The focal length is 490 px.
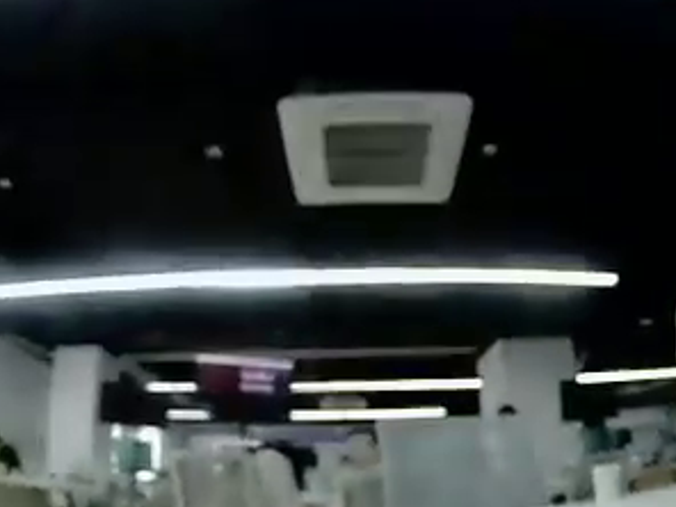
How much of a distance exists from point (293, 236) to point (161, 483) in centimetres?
229.6

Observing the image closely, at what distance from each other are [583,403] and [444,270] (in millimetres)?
1645

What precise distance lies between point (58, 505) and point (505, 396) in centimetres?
435.9

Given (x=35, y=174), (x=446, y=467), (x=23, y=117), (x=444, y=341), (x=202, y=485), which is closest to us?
(x=446, y=467)

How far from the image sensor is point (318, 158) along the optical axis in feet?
8.78

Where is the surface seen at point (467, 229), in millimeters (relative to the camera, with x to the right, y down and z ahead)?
(937, -195, 3462)

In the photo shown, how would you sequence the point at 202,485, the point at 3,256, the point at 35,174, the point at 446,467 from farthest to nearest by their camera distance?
the point at 3,256
the point at 35,174
the point at 202,485
the point at 446,467

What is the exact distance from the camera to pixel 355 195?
2.98m

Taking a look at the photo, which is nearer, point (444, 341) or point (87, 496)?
point (87, 496)

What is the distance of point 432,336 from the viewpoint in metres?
4.69

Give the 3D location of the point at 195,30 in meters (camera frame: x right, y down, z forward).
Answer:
(-0.649, -1.088, 2.073)

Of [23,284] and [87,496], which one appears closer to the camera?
[87,496]

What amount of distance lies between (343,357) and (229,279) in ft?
4.58

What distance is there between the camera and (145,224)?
11.028ft

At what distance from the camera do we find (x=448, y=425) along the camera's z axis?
115.5cm

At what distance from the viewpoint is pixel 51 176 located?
2.82 meters

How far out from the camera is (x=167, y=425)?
11.901 ft

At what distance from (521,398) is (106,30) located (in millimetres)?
4662

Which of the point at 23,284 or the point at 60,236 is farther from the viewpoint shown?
the point at 23,284

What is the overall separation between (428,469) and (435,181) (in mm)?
2048

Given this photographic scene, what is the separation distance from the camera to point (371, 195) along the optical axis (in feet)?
9.75

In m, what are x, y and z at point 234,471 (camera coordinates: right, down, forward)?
(-0.467, 0.967, 1.976)

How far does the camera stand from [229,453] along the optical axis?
2.02m
